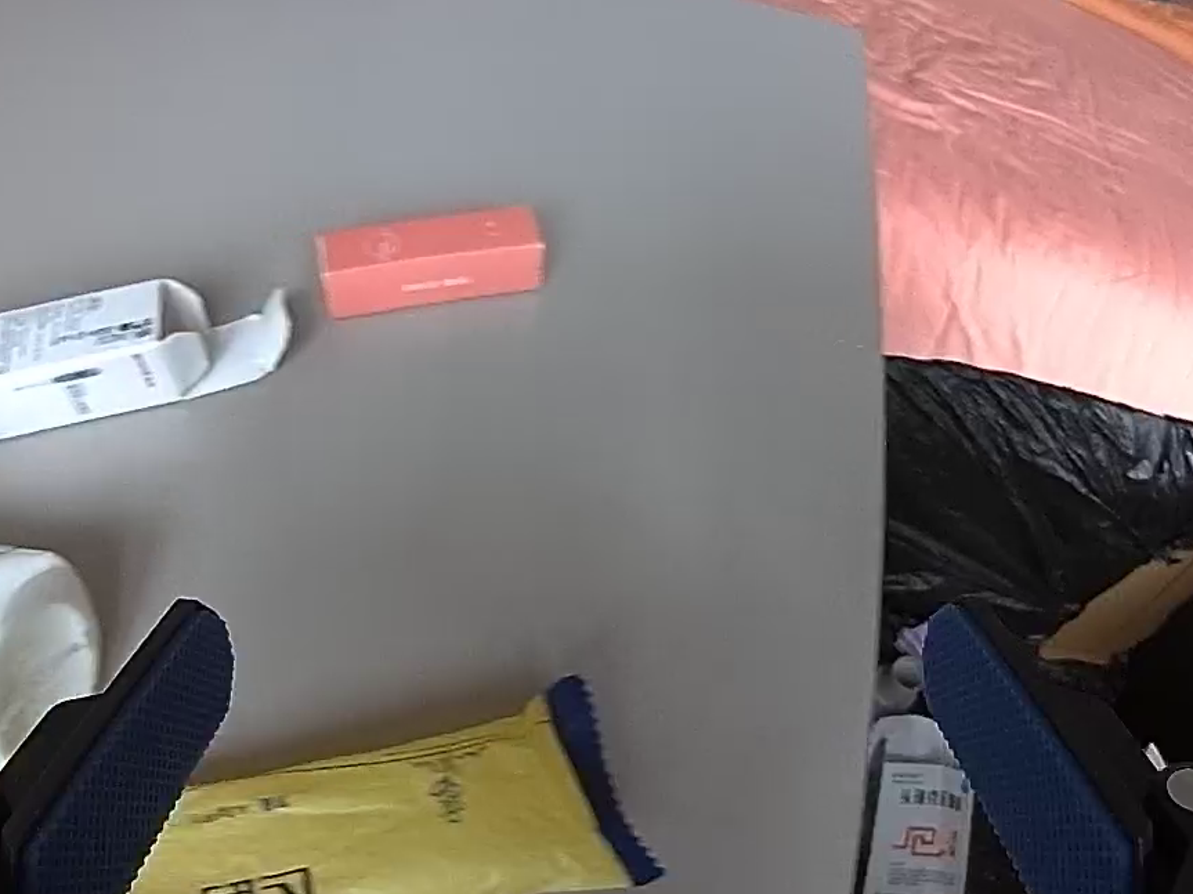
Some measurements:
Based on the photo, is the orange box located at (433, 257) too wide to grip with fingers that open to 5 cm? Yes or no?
No
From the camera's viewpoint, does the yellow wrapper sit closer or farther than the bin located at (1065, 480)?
Closer
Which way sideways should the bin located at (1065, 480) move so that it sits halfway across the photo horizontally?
Left
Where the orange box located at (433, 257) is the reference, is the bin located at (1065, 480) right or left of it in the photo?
Right
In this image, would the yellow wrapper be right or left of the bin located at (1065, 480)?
Left
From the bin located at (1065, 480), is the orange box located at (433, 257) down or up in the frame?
Up
